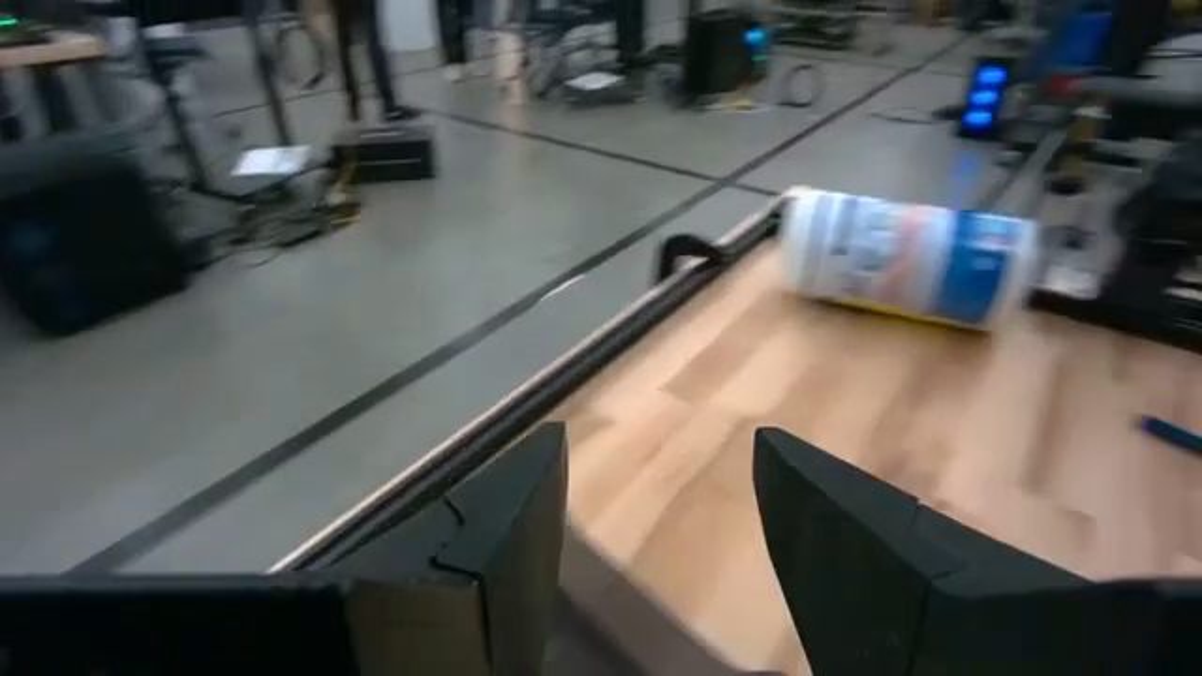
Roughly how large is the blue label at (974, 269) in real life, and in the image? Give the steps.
Physical size: about 9.7 cm
Edges: (960, 322), (989, 216)
Size in pixels = sqrt((989 - 960)^2 + (322 - 216)^2) = 110 px
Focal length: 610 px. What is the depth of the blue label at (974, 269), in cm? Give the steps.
Depth = focal length * physical size / size in pixels = 610 * 9.7 / 110 = 53.8 cm
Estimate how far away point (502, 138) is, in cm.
373.1
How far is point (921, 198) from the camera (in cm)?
292.1
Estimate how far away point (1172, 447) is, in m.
0.451
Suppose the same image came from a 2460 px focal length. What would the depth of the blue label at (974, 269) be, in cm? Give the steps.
Depth = focal length * physical size / size in pixels = 2460 * 9.7 / 110 = 216.9 cm
